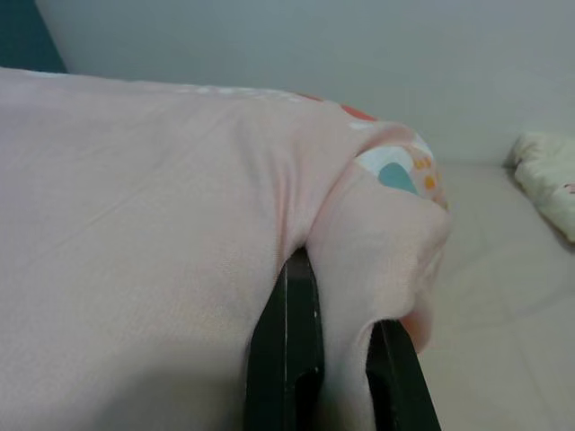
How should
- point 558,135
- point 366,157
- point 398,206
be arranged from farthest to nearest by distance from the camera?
point 558,135, point 366,157, point 398,206

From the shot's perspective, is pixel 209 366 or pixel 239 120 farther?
pixel 239 120

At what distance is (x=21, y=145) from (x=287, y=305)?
0.10 metres

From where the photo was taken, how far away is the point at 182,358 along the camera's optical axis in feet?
0.25

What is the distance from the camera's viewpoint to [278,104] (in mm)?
144

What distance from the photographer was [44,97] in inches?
5.45

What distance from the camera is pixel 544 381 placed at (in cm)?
44.2

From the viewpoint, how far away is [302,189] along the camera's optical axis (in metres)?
0.11

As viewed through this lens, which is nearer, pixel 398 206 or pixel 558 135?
pixel 398 206

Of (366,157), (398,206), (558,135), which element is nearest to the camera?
(398,206)

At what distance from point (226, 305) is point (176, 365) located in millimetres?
16

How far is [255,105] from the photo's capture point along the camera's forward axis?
0.467 ft

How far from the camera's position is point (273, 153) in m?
0.12

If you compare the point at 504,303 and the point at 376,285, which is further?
the point at 504,303

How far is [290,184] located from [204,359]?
0.06 m

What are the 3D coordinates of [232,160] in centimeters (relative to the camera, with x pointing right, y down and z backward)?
(-1.7, -1.7, -12.0)

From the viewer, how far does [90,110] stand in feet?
0.45

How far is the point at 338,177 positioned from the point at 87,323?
78 millimetres

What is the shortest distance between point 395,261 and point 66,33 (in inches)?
41.22

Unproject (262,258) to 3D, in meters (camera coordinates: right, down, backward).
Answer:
(-0.005, 0.012, -0.094)

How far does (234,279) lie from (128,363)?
2.9 cm

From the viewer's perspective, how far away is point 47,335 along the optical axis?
7.3 cm

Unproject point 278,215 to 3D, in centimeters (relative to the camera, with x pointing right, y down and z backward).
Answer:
(-0.2, 0.1, -10.5)
